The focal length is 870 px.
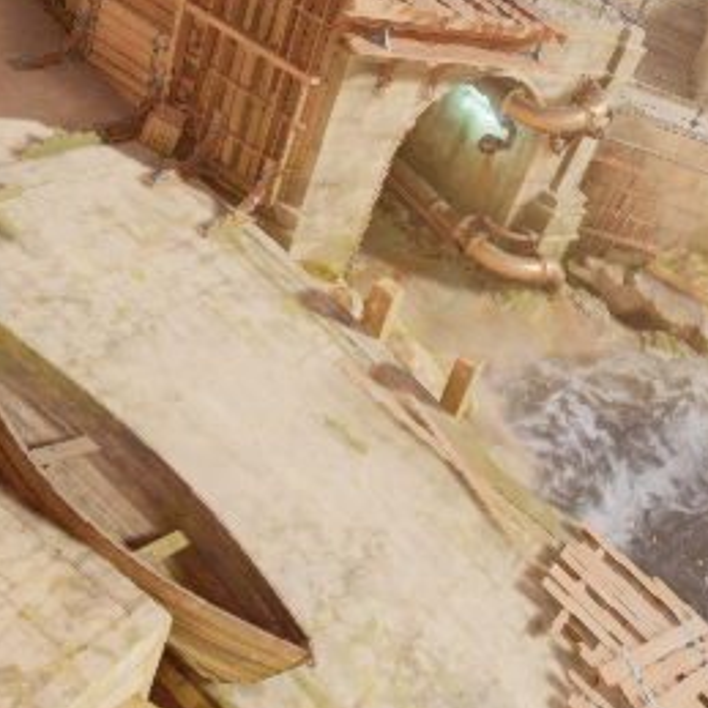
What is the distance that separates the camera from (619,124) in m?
19.1

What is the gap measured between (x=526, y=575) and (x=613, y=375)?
26.8 ft

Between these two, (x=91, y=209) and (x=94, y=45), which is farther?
(x=94, y=45)

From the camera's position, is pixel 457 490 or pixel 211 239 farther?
pixel 211 239

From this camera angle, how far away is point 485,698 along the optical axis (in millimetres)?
11180

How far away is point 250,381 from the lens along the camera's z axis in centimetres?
1303

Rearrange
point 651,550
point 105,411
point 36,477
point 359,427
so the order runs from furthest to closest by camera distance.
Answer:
1. point 651,550
2. point 359,427
3. point 105,411
4. point 36,477

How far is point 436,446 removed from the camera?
13.7 m

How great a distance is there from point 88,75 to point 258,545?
940 cm

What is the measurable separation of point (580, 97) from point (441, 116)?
4.36 m

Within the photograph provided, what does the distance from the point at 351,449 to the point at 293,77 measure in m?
6.15

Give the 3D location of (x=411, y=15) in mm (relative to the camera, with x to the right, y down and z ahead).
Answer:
(900, -5177, 12920)

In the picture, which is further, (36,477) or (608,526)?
(608,526)

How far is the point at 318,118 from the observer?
47.3ft

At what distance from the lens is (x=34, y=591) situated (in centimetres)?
873

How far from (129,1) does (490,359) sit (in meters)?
9.69

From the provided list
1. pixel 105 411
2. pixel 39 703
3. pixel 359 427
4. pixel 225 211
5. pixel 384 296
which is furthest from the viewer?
pixel 225 211

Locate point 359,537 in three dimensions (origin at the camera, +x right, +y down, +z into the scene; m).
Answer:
(0.16, 2.37, 11.99)

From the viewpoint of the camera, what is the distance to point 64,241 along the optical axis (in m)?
13.3

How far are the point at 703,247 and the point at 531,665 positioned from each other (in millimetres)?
13348

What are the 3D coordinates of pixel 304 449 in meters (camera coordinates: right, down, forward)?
(-0.59, 1.27, 12.61)

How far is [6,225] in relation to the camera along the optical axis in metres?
12.9

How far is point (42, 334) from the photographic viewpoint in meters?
12.1
